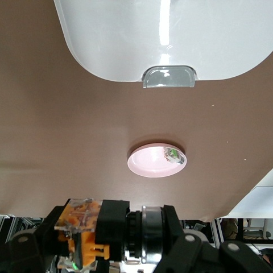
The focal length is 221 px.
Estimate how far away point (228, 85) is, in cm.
46.3
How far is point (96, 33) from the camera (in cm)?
22.6
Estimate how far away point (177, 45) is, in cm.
23.5
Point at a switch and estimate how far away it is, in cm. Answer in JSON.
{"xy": [114, 228], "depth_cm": 12.5}
